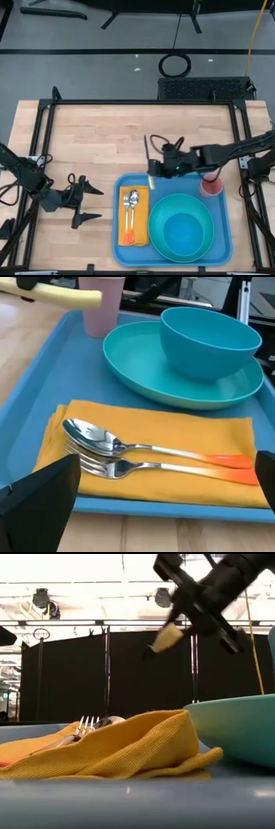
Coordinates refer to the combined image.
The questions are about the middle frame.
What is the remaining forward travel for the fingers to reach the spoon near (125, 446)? 14.0 centimeters.
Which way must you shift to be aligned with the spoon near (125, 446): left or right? Left.
